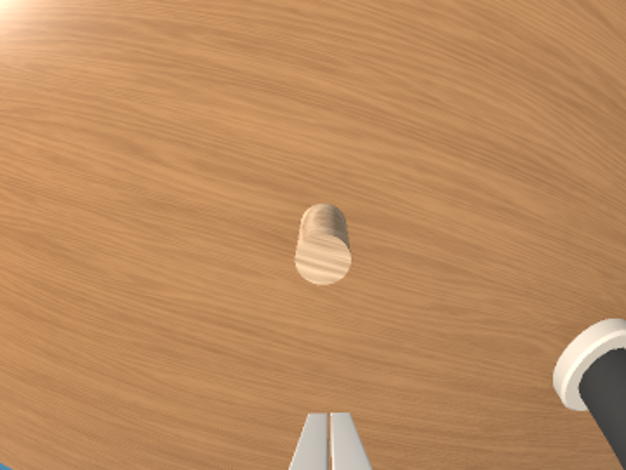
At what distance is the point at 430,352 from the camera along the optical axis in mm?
273

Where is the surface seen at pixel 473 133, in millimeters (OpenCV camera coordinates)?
(92, -60, 214)

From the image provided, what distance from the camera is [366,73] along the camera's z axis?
0.671 ft

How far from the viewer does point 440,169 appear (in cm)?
22.3

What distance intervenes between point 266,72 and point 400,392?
0.801ft

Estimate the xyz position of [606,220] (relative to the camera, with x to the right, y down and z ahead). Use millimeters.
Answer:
(205, -13, 229)

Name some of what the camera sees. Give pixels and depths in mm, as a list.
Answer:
- cylinder [322, 246]: 191 mm

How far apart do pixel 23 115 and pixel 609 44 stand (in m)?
0.383

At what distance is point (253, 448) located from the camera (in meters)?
0.319

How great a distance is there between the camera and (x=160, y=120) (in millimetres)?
217

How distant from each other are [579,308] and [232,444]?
12.36 inches

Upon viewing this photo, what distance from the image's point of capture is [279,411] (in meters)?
0.299

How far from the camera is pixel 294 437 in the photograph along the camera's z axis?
1.022ft

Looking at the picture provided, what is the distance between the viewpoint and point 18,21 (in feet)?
0.621

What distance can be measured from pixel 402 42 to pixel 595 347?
260 mm
